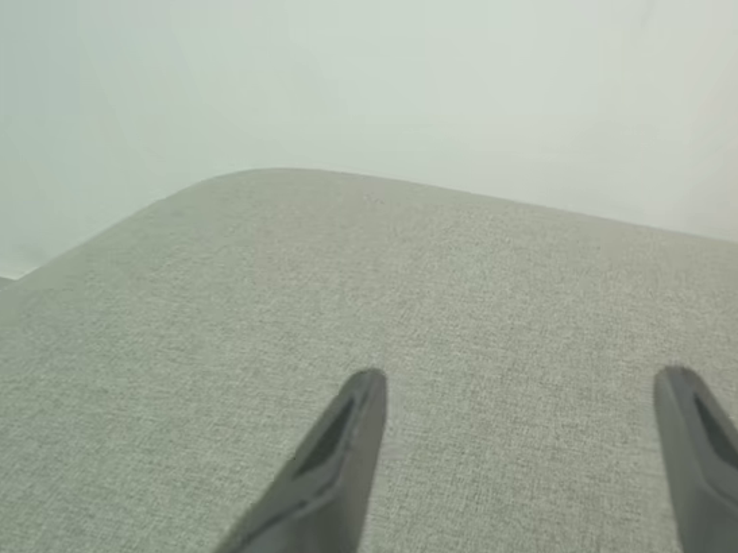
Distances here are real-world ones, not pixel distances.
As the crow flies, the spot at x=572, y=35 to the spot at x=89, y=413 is 507 mm.
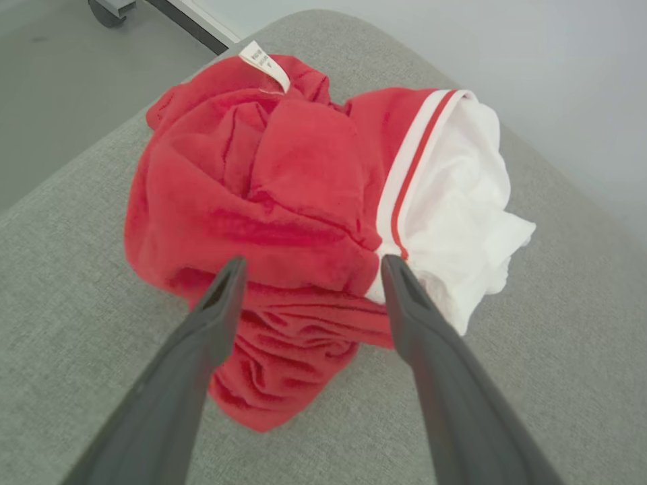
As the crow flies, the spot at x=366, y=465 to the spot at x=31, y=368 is 177 mm.
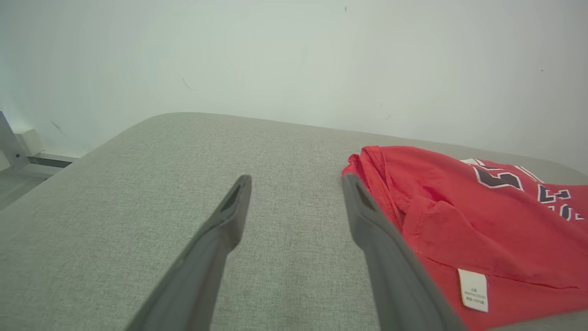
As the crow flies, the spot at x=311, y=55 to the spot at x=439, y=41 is 323 mm.
